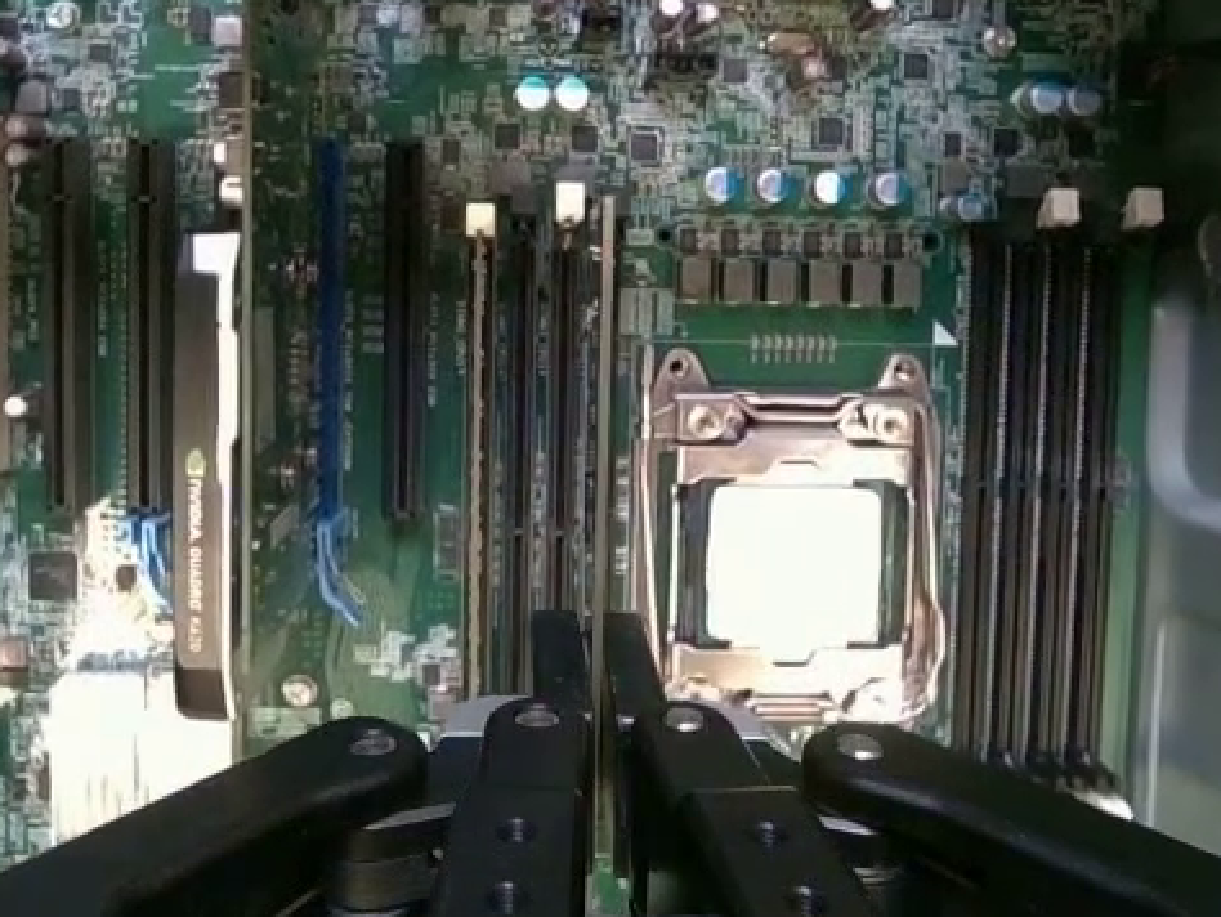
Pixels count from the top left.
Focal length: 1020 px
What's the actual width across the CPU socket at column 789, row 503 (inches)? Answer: 3
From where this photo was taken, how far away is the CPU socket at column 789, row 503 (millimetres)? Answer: 247
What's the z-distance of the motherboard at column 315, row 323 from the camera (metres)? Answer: 0.23
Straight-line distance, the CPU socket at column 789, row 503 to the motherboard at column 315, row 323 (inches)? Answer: 5
